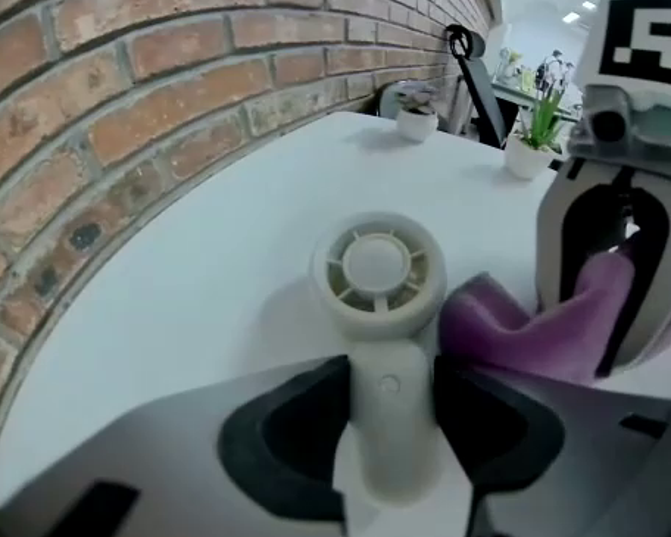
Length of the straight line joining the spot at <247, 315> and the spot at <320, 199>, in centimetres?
12.6 cm.
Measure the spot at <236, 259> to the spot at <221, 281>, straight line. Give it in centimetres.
2.2 cm.
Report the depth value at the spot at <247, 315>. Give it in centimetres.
15.0 cm.
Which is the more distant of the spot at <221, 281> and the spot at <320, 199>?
The spot at <320, 199>.
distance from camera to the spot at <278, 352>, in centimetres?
13.3 cm.
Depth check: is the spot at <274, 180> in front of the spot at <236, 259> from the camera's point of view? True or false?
False.
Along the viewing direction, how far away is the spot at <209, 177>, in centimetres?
26.5 cm.
